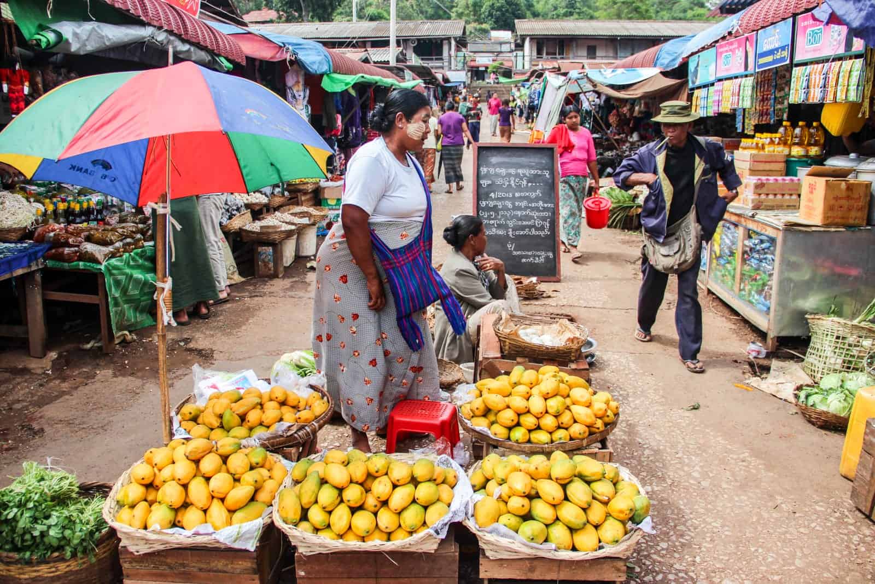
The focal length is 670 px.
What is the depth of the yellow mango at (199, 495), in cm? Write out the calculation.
Endpoints: (200, 476), (200, 509)
Real span ≈ 12.5 cm
Span in pixels = 509 − 476 = 33 px
Depth = focal length × real span ÷ span in pixels = 670 × 12.5 ÷ 33 = 253.8 cm
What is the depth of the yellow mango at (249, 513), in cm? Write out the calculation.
Endpoints: (231, 520), (267, 505)
Real span ≈ 14.6 cm
Span in pixels = √((267 − 231)² + (520 − 505)²) = 39 px
Depth = focal length × real span ÷ span in pixels = 670 × 14.6 ÷ 39 = 250.8 cm
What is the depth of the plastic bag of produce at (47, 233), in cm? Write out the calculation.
Endpoints: (33, 236), (65, 229)
Real span ≈ 25.9 cm
Span in pixels = √((65 − 33)² + (236 − 229)²) = 33 px
Depth = focal length × real span ÷ span in pixels = 670 × 25.9 ÷ 33 = 525.8 cm
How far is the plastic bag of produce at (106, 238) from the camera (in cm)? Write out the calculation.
Endpoints: (85, 238), (123, 238)
Real span ≈ 31.4 cm
Span in pixels = 123 − 85 = 38 px
Depth = focal length × real span ÷ span in pixels = 670 × 31.4 ÷ 38 = 553.6 cm
